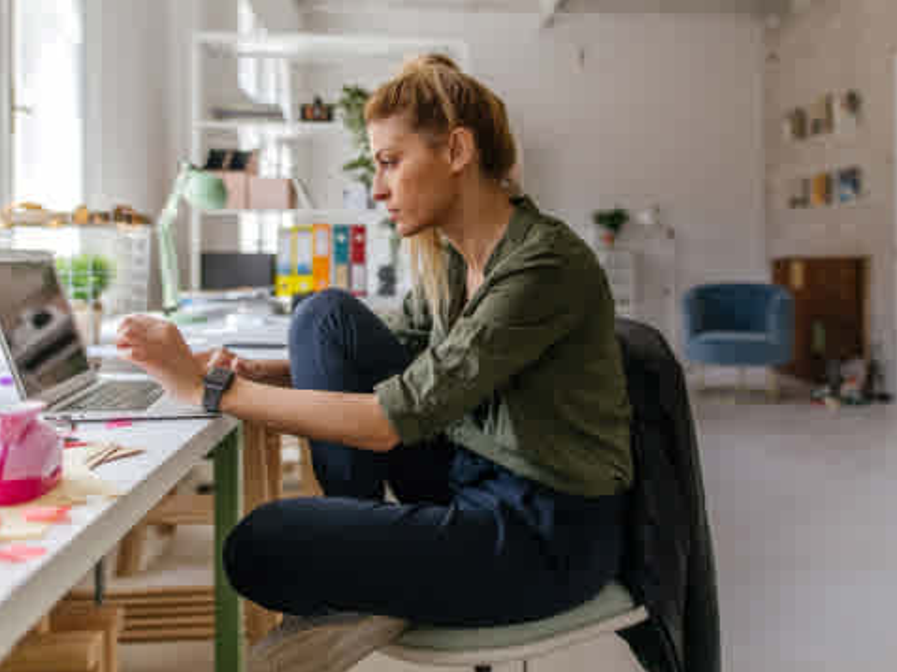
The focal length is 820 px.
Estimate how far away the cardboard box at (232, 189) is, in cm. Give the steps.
Edge pixels: (214, 175), (254, 176)
True size ≈ 17.5 cm
Apparent size = √((254 − 214)² + (176 − 175)²) = 40 px
Distance from the camera = focal length × true size ÷ apparent size = 820 × 17.5 ÷ 40 = 358.8 cm
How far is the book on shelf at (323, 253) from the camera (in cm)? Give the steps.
Edge pixels: (322, 224), (322, 289)
True size ≈ 29.5 cm
Apparent size = 289 − 224 = 65 px
Distance from the camera = focal length × true size ÷ apparent size = 820 × 29.5 ÷ 65 = 372.2 cm
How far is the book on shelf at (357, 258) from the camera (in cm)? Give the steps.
Edge pixels: (358, 224), (359, 293)
True size ≈ 31.3 cm
Apparent size = √((359 − 358)² + (293 − 224)²) = 69 px
Distance from the camera = focal length × true size ÷ apparent size = 820 × 31.3 ÷ 69 = 372.0 cm
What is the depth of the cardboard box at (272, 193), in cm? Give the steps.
Edge pixels: (247, 195), (296, 195)
True size ≈ 22.1 cm
Apparent size = 296 − 247 = 49 px
Distance from the camera = focal length × true size ÷ apparent size = 820 × 22.1 ÷ 49 = 369.8 cm
